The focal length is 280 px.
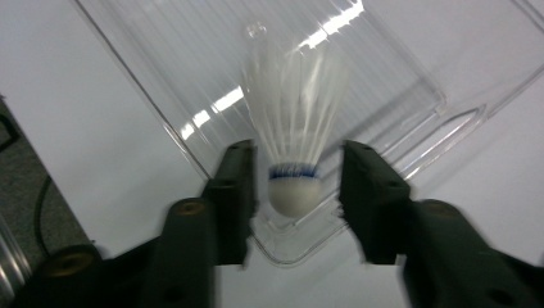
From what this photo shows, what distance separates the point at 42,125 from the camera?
0.639 feet

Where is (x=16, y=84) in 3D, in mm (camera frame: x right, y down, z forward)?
(-184, -50, 198)

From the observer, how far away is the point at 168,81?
196 mm

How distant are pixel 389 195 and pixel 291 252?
124 millimetres

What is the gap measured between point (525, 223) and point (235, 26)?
0.786 feet

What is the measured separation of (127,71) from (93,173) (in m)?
0.076

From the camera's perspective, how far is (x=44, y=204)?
0.732 meters

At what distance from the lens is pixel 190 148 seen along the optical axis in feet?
0.626

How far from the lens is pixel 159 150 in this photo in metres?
0.191

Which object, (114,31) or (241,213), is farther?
(114,31)

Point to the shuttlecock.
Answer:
(294, 179)

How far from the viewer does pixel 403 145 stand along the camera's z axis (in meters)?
0.190

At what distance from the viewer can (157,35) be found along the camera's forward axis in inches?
7.91

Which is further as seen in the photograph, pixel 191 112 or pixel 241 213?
pixel 191 112

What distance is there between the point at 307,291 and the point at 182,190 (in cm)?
10.5

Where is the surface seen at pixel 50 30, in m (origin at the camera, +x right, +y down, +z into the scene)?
(-0.163, -0.091, 0.203)

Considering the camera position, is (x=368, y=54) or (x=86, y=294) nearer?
(x=86, y=294)

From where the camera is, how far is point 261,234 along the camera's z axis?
0.598ft
